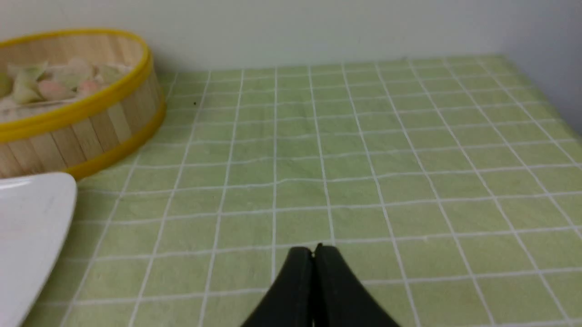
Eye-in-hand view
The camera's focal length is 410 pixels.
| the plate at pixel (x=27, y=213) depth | 36.1 cm |
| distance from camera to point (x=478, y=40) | 58.4 cm |
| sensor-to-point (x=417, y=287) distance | 29.0 cm |
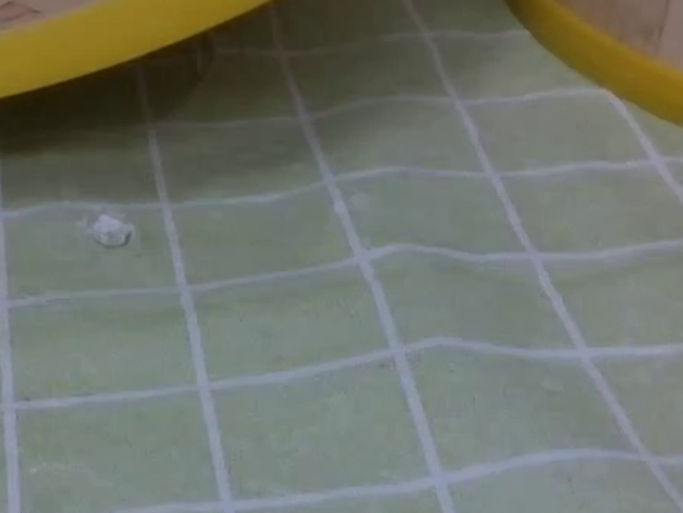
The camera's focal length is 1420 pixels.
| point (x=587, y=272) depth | 39.3 cm |
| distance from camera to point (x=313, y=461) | 32.8 cm |
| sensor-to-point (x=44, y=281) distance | 37.4 cm |
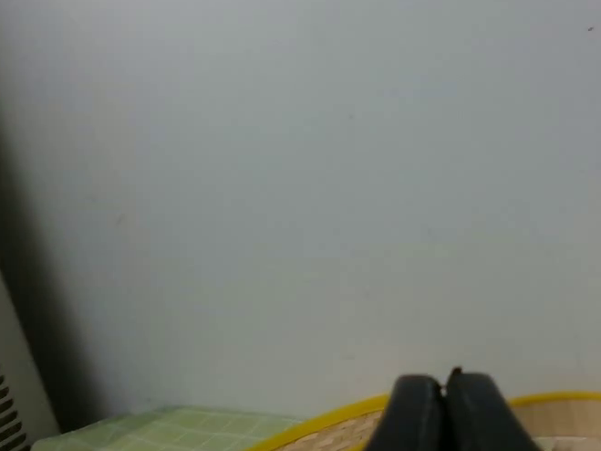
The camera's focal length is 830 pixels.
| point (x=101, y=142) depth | 108.0 cm |
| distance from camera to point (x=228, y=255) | 100.7 cm |
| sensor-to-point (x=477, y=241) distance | 77.6 cm |
